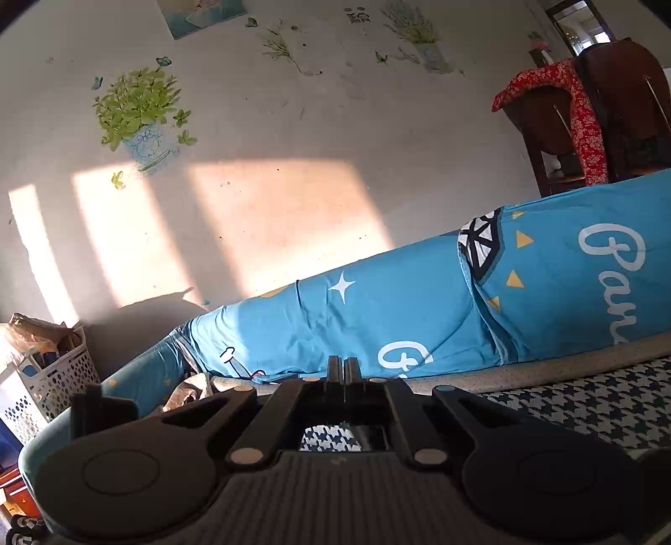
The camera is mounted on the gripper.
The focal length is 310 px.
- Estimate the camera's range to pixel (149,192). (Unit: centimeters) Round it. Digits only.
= 82
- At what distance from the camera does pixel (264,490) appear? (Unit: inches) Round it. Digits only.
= 2
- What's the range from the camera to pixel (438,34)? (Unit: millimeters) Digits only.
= 1085
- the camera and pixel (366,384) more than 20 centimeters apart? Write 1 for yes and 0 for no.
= 0
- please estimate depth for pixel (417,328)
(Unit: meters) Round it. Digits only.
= 0.39
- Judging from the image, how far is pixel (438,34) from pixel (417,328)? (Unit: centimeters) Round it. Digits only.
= 152
